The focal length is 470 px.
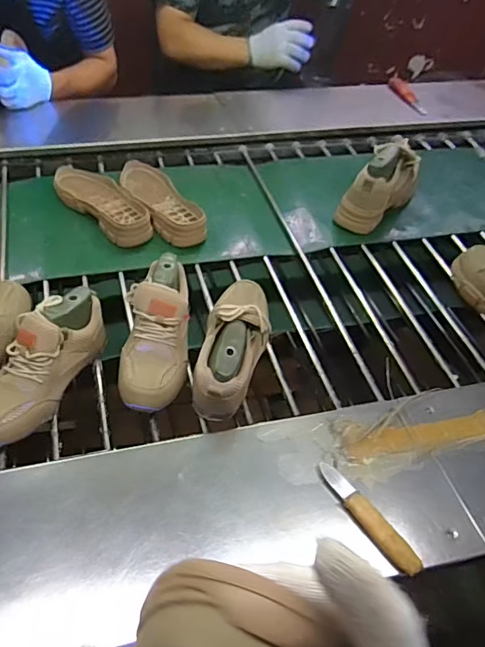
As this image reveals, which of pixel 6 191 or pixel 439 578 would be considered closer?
pixel 6 191

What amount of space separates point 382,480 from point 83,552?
0.386m

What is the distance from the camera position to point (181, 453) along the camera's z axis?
59.4cm

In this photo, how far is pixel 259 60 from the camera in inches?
58.39

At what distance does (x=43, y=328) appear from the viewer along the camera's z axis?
615 millimetres

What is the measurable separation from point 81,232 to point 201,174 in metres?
0.335

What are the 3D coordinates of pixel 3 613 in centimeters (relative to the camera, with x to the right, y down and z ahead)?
(-25.1, 30.4, 42.3)

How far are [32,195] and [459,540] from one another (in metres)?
0.986

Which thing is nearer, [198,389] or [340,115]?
[198,389]

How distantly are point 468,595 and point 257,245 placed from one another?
3.167 ft

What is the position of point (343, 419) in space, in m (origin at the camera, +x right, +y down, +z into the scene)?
(0.139, 0.143, 0.671)

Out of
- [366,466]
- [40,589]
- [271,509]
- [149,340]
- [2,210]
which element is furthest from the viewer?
[2,210]

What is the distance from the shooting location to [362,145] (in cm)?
135.0

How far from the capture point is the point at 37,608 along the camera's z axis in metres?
0.435

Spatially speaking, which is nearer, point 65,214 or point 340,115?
point 65,214

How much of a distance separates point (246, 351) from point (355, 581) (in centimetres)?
50.5

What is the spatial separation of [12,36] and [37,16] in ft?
0.253

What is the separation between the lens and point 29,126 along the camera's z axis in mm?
1242

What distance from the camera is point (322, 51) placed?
157.1 centimetres

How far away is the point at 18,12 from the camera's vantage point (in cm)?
126.0

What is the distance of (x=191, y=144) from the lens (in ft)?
4.065

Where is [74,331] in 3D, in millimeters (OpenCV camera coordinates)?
(-240, 17, 657)

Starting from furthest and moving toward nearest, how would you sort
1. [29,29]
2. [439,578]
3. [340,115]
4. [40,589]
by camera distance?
[340,115] > [29,29] > [439,578] > [40,589]
